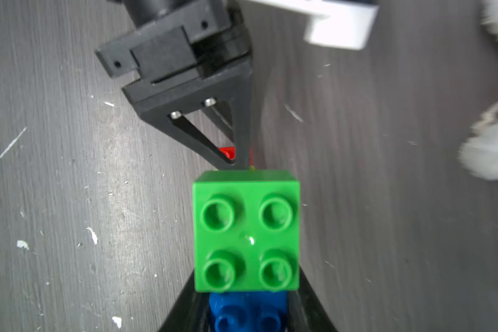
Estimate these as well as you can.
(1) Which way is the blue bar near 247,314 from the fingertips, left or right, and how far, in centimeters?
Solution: 0.3 centimeters to the left
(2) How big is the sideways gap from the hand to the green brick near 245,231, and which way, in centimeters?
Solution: 0.3 centimeters to the left
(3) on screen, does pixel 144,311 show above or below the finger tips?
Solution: below
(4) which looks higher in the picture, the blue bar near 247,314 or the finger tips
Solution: the finger tips
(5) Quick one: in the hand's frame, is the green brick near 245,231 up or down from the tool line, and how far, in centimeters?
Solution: 3.7 centimeters up
